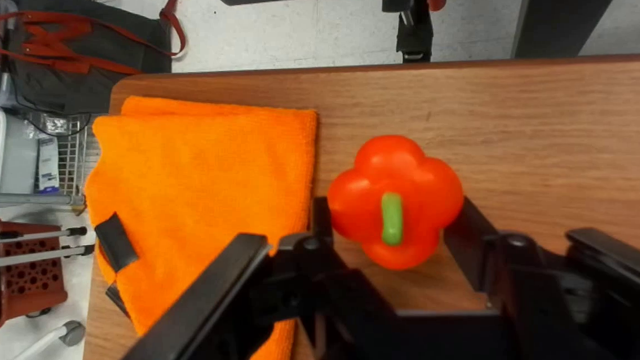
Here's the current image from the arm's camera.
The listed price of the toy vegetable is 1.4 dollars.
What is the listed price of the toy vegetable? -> The listed price of the toy vegetable is 1.4 dollars.
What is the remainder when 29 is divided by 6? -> The remainder is 5.
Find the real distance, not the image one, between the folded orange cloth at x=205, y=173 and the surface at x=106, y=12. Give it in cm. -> ~114.6 cm
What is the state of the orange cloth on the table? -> The orange cloth is folded.
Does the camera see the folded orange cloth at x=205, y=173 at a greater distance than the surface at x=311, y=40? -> no
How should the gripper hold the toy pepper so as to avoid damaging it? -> Gently, by its sides.
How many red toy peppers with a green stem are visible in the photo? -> There is one red toy pepper with a green stem.
